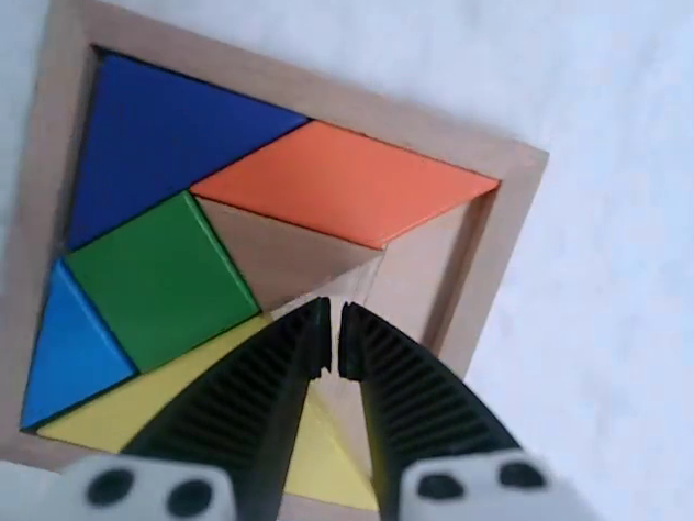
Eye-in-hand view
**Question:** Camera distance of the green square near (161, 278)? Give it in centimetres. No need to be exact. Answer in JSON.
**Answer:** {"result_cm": 13}

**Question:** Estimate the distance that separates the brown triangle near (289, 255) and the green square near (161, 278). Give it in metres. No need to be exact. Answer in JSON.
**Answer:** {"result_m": 0.03}

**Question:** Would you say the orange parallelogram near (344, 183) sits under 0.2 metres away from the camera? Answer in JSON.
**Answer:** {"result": true}

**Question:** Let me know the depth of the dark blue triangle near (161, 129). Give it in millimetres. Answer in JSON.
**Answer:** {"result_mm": 122}

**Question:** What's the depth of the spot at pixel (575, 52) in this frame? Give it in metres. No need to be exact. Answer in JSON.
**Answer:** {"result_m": 0.13}

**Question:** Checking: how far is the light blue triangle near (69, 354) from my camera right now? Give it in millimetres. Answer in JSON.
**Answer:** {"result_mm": 133}

